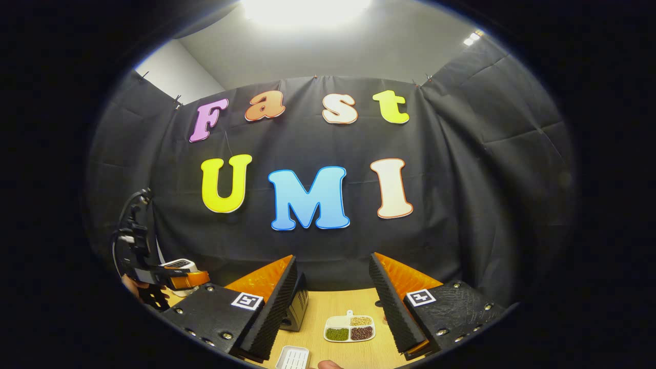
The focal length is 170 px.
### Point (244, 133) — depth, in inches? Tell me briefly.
It's about 28.5 in away.

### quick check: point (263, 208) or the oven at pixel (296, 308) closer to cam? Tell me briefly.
The oven at pixel (296, 308) is closest.

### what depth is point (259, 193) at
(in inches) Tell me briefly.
I'd estimate 27.3 in.

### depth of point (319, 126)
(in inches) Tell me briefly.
Depth: 29.5 in.

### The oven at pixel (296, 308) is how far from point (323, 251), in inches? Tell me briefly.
They're about 13.1 in apart.

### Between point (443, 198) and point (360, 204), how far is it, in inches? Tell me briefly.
Estimated: 17.7 in.

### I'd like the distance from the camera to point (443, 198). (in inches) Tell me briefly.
Roughly 27.2 in.

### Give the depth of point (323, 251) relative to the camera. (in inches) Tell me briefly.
Looks like 26.0 in.

